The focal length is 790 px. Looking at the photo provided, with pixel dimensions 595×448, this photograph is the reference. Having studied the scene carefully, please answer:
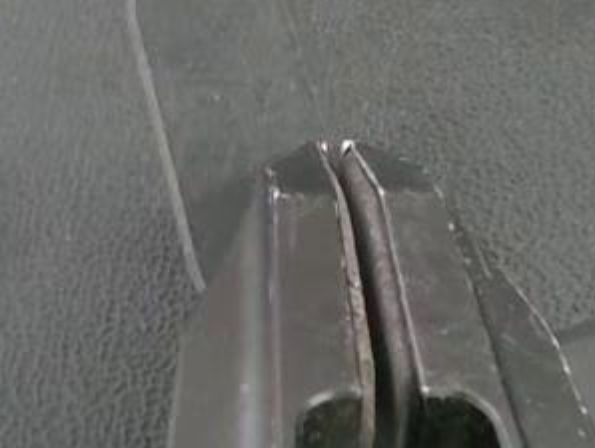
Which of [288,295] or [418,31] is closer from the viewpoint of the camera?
[288,295]

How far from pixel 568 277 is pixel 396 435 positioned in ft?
0.148

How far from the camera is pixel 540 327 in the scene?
6.9 centimetres

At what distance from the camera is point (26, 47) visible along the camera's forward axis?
11.0cm

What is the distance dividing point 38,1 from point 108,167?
0.092ft

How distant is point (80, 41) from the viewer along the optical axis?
0.363 ft

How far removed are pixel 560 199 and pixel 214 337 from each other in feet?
0.187

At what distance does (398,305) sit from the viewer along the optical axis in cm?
6.7

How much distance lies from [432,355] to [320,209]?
19 millimetres

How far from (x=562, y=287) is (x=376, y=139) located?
0.030 metres

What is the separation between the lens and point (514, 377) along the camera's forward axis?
0.210ft

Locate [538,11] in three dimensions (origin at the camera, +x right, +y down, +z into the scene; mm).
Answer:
(34, -30, 110)

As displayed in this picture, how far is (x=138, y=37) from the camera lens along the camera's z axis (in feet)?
0.363

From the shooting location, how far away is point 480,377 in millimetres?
63

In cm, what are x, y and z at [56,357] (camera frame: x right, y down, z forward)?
(-3.0, 1.6, 10.0)

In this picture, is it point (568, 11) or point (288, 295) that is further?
point (568, 11)

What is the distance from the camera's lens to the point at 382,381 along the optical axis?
0.214 feet

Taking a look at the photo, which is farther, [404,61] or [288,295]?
[404,61]

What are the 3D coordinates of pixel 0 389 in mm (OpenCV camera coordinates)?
(-36, 20, 98)

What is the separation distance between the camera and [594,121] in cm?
10.5

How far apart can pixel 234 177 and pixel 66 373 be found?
0.032 m
